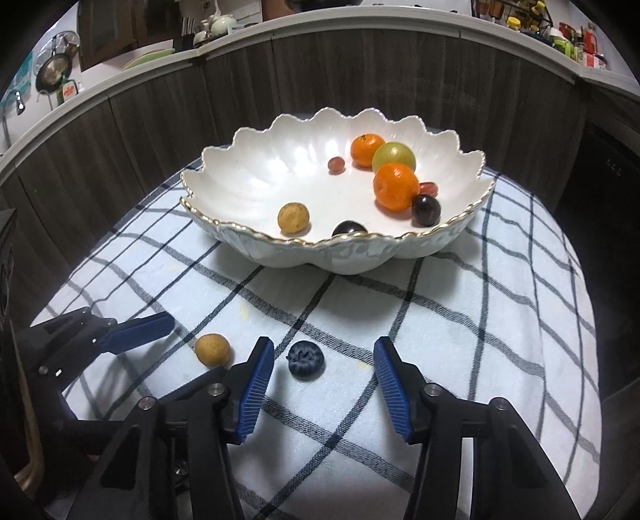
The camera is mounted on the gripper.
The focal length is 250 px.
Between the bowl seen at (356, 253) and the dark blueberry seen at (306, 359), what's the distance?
Around 64 mm
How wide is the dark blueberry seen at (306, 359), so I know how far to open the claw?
Around 21 mm
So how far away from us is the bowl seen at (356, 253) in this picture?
Around 121 mm
